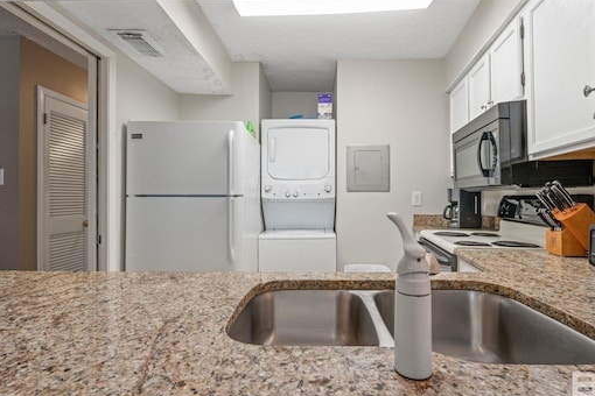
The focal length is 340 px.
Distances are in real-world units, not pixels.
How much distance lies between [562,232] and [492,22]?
1.39 meters

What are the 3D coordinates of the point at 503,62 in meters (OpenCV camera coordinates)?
(1.20, -0.79, 1.92)

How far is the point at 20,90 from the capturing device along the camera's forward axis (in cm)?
308

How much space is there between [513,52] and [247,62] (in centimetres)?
231

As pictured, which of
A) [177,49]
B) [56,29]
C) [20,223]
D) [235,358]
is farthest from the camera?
[20,223]

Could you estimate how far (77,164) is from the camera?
12.0 ft

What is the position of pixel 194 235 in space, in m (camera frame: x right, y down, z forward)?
(-0.70, 0.26, 2.38)

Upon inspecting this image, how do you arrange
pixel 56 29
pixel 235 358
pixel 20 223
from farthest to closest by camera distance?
pixel 20 223 → pixel 56 29 → pixel 235 358

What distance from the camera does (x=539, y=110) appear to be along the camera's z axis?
153cm

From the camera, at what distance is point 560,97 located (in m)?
1.38

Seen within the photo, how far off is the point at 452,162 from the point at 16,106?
12.3 feet

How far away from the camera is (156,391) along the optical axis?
0.45m

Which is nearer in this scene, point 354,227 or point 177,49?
point 177,49

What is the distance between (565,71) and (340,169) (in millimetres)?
2031

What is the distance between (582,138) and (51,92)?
4.06 metres

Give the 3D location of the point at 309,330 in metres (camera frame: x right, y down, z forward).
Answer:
(0.04, 0.40, 1.02)

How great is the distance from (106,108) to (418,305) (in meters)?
2.37

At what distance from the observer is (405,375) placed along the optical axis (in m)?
0.47

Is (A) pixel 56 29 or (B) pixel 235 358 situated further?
(A) pixel 56 29

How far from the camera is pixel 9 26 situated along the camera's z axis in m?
2.92

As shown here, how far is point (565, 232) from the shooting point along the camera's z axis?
4.70 ft

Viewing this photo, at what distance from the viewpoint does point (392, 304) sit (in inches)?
38.7

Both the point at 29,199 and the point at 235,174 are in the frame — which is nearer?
the point at 235,174
